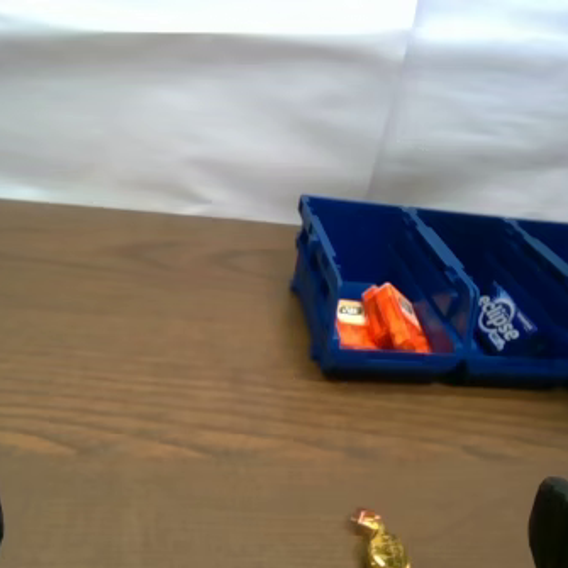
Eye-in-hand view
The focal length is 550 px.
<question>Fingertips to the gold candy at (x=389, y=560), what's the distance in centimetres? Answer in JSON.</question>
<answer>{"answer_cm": 20.5}</answer>
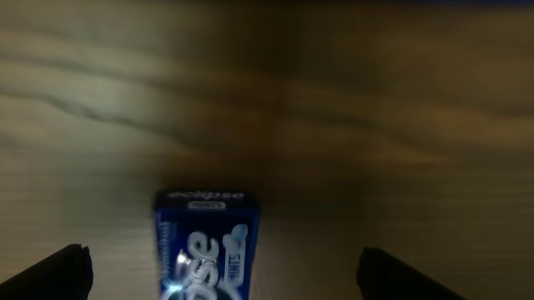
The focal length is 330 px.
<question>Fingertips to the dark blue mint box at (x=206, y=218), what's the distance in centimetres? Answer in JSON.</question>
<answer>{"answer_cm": 3.1}</answer>
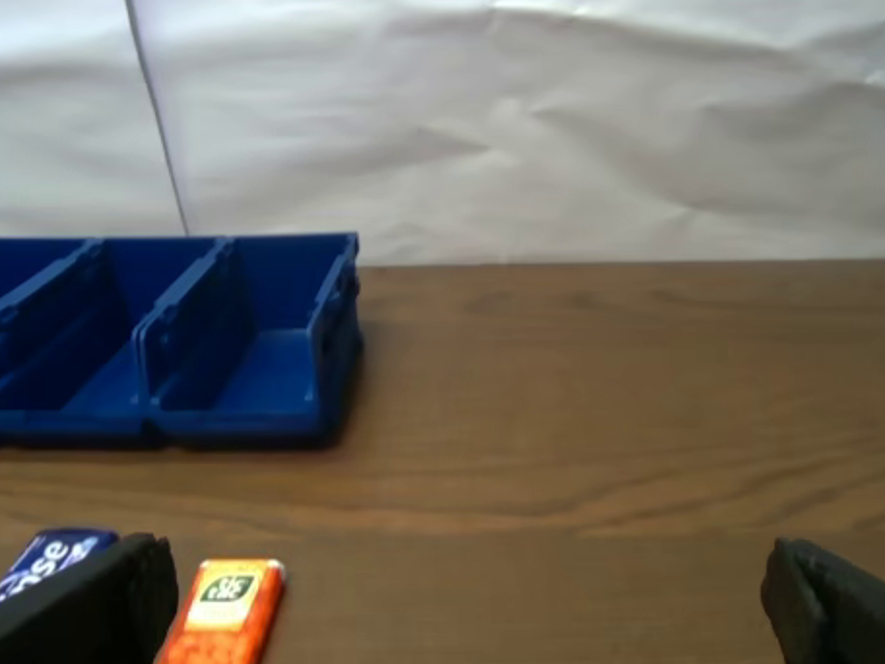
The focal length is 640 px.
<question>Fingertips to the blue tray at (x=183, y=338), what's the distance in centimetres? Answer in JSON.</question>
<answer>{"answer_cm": 33.9}</answer>
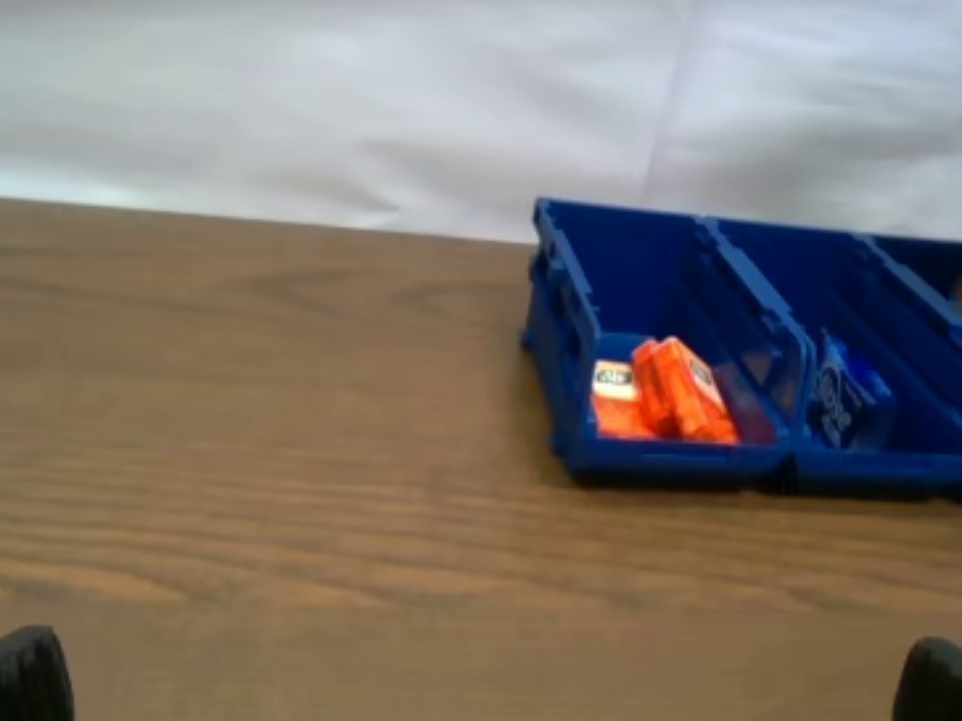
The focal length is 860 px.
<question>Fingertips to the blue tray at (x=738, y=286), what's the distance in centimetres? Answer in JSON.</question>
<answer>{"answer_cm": 36.0}</answer>
